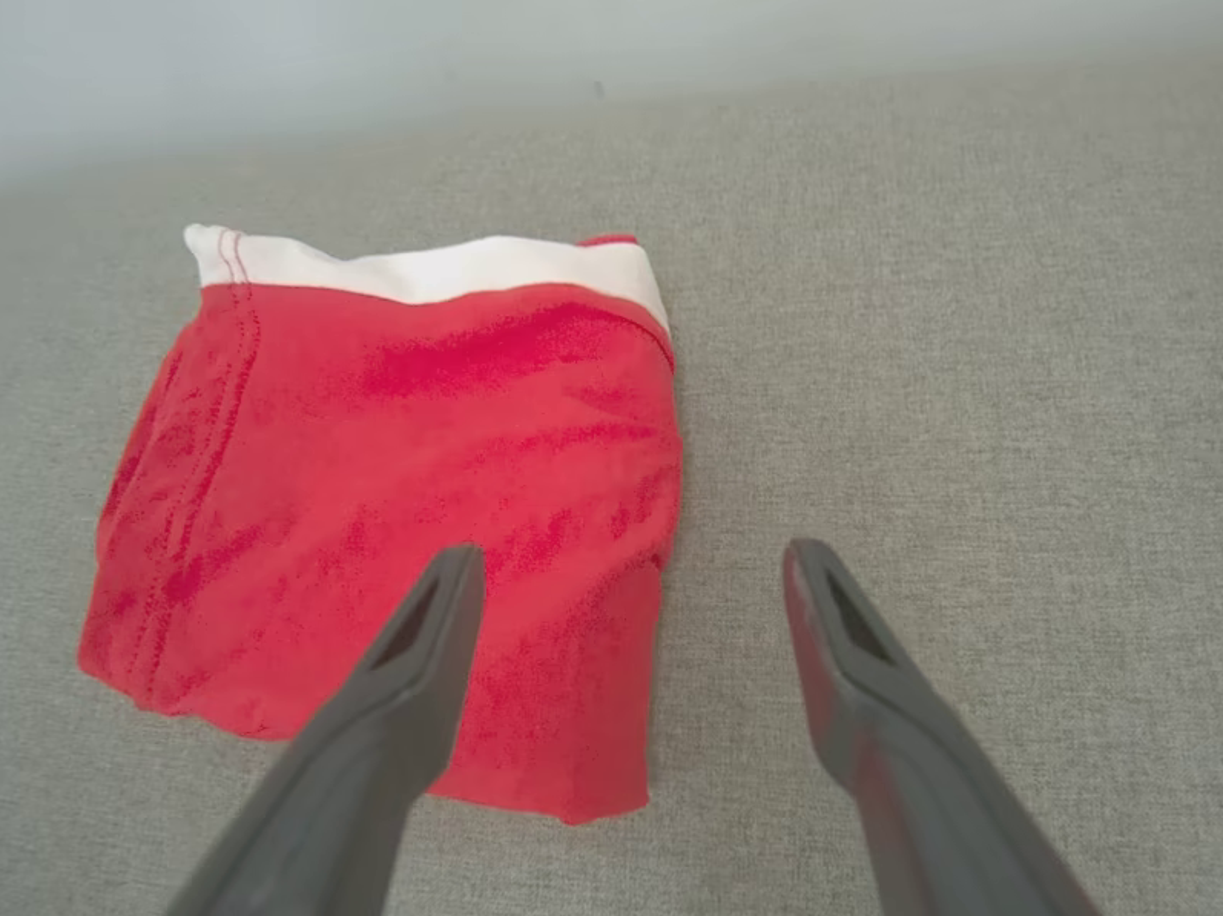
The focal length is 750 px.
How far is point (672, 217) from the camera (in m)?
0.294
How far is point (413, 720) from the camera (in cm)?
8.2
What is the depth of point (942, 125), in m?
0.290
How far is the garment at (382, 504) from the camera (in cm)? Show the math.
True size: about 16.7 cm
Endpoints: (114, 474), (672, 538)
Size in pixels = sqrt((672 - 114)^2 + (538 - 474)^2) = 562 px
Depth = focal length * true size / size in pixels = 750 * 16.7 / 562 = 22.3 cm
